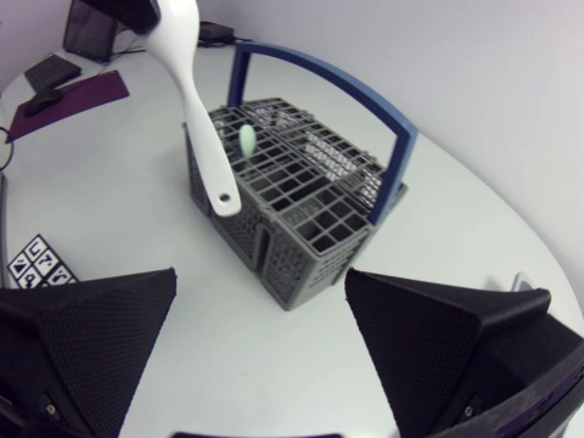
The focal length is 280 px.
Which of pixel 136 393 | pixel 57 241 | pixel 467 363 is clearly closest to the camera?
pixel 467 363

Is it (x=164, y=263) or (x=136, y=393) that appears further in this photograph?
(x=164, y=263)

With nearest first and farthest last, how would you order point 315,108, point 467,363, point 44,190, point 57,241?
point 467,363 < point 57,241 < point 44,190 < point 315,108

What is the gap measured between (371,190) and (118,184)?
13.81 inches

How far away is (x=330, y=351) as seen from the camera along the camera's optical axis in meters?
0.268

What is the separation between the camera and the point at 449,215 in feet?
1.477

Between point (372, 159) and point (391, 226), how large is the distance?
5.77 inches

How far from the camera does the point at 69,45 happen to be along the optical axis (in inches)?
29.02

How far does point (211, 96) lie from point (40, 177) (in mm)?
409

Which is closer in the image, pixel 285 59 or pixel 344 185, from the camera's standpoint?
pixel 285 59

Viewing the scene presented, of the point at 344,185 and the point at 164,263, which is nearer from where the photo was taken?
the point at 344,185

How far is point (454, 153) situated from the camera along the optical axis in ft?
2.022

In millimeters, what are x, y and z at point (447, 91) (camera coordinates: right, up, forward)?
(389, 301, 549)

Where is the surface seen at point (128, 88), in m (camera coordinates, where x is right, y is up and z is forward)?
(-0.413, 0.334, 0.559)

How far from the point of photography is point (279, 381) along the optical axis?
0.238m

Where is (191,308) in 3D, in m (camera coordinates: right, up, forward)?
(-0.104, -0.096, 0.269)

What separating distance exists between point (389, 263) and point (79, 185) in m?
0.476

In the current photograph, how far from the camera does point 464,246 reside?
40.9 centimetres

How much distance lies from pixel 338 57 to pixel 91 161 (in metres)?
0.710

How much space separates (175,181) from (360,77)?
60.7 centimetres

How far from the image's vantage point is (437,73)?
0.541 metres

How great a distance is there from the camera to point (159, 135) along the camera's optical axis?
0.447 metres

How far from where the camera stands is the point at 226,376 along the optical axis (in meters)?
0.232
